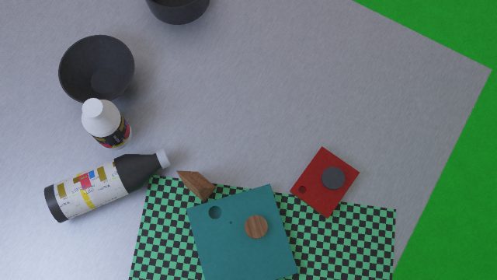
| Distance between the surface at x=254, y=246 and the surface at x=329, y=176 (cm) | 16 |
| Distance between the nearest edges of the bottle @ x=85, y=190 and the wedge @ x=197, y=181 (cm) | 3 |
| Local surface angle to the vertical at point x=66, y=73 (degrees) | 32 |
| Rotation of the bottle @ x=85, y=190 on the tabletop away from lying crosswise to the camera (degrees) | 24 |
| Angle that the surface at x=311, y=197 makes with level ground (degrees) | 0 |
